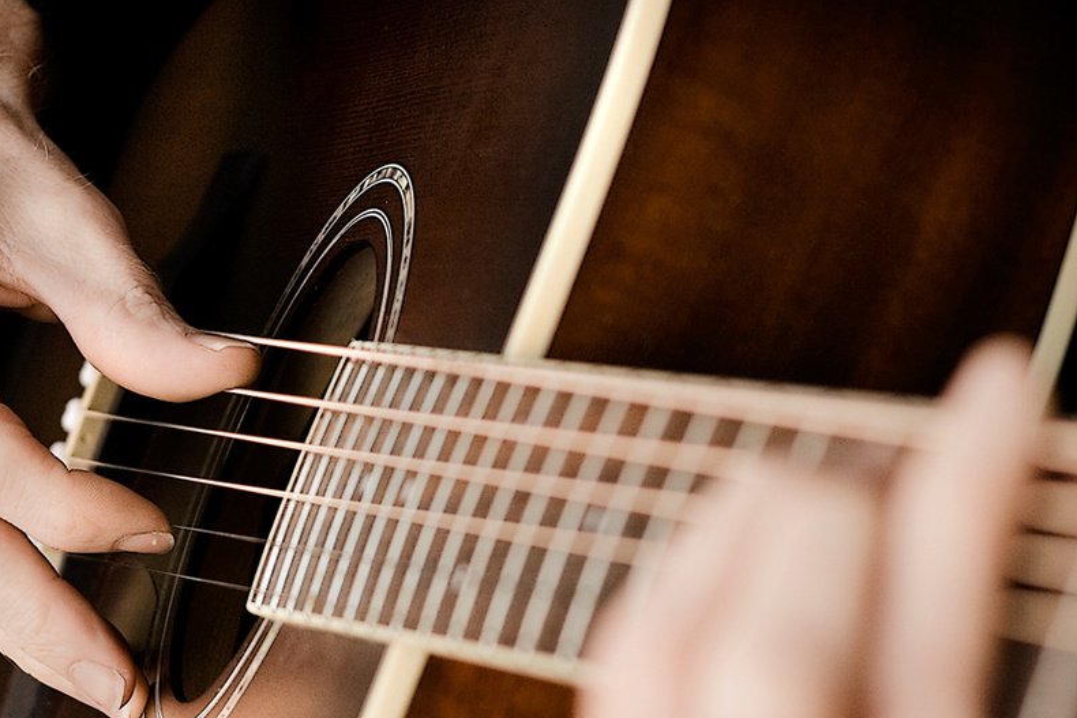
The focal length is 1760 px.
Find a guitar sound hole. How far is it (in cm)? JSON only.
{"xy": [263, 467], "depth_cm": 37.4}
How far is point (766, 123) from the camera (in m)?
0.312
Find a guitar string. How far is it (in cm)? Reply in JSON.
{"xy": [619, 500], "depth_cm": 26.9}
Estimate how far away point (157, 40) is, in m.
0.509
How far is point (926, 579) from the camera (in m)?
0.212
